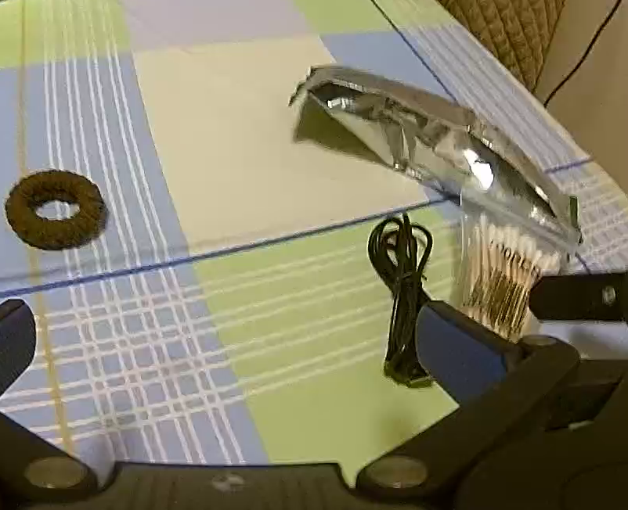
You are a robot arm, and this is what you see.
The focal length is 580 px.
the surface at (104,303) observed depth (millimeters) ... 254
estimated depth of the surface at (323,163) (millimeters) ... 342
the surface at (196,366) distance from viewpoint (millimeters) ... 248
distance from camera to the surface at (380,120) (millimeters) ... 323
camera range to the surface at (462,1) (millimeters) ... 760
the surface at (316,109) distance to camera (millimeters) ... 371
